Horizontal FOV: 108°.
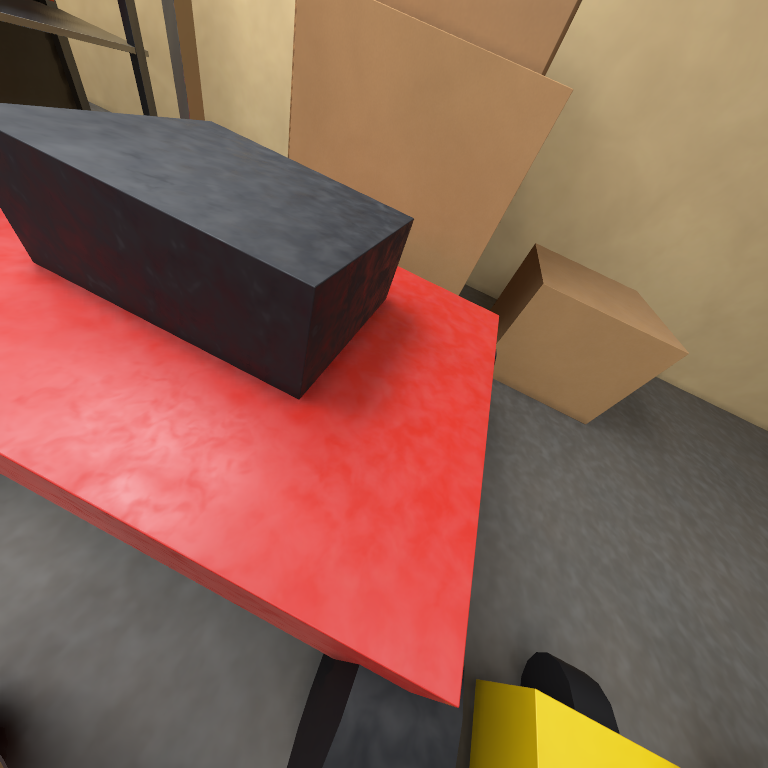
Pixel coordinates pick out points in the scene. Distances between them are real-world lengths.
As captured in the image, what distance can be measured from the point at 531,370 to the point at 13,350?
5.569ft

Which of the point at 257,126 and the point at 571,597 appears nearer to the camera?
the point at 571,597

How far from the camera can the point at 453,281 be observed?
3.849ft

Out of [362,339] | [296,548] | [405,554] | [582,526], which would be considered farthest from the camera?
[582,526]

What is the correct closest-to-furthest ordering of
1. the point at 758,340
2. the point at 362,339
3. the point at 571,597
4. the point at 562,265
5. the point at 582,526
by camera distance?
the point at 362,339 < the point at 571,597 < the point at 582,526 < the point at 562,265 < the point at 758,340

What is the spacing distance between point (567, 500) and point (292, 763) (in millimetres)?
1167

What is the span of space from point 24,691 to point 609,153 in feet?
9.832

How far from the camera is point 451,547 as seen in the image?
397mm

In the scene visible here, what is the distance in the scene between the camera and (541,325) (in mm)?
1319

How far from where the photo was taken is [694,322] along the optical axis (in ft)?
6.603

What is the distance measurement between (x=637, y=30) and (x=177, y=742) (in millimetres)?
3036

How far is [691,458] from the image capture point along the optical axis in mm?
1668

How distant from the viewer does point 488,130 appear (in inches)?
33.87

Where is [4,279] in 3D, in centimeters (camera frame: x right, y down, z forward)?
(-63.3, -17.4, 46.4)

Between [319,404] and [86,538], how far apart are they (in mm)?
688

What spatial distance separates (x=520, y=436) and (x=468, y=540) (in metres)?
1.069

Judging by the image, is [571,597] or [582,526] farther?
[582,526]

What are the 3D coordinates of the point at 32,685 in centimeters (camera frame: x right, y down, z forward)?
(-63.8, 54.7, 50.5)

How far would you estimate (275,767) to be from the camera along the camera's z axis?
0.525m

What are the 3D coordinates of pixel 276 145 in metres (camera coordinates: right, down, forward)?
(-0.866, -1.920, 2.240)

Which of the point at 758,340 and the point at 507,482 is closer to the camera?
the point at 507,482

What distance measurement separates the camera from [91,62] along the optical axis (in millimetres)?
2335

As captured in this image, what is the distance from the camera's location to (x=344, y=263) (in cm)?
39.3
